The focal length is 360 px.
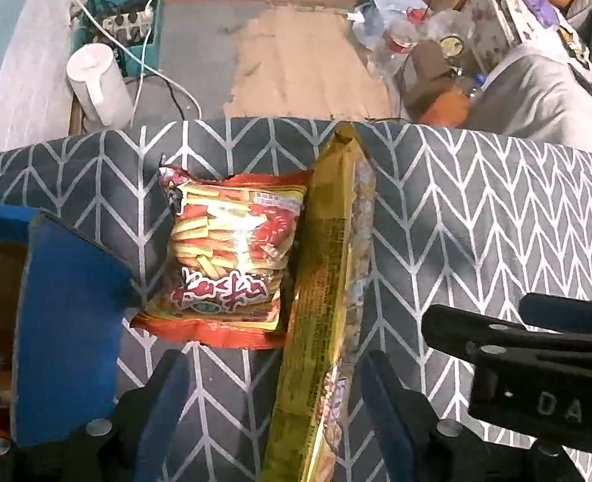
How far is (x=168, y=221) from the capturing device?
194 mm

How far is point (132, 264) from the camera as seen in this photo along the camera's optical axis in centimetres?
18.5

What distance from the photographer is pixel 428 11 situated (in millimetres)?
905

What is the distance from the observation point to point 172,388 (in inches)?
3.76

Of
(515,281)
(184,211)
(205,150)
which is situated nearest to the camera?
(184,211)

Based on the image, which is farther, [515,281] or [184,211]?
[515,281]

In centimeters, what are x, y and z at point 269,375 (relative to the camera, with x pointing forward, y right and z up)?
(18.7, -1.4, -7.3)

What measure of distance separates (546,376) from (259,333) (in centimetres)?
13.3

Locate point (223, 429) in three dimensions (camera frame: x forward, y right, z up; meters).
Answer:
(0.175, -0.038, -0.103)

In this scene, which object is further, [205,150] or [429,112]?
[429,112]

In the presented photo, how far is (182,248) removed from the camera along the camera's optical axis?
0.483ft

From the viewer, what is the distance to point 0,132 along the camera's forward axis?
1.566ft

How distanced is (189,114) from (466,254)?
2.937 feet

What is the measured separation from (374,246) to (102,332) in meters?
0.159

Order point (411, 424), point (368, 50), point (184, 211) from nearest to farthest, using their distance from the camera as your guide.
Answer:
1. point (411, 424)
2. point (184, 211)
3. point (368, 50)

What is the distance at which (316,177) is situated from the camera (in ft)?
0.618

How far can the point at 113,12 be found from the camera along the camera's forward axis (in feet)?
2.849

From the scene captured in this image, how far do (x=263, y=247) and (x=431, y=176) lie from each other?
0.139 m

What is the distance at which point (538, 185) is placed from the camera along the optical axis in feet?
0.850

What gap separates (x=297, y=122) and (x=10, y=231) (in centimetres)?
17.8

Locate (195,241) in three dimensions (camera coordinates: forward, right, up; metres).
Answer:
(0.149, -0.043, 0.000)

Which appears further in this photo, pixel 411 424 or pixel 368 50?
pixel 368 50

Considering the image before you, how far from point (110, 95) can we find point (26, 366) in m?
0.836
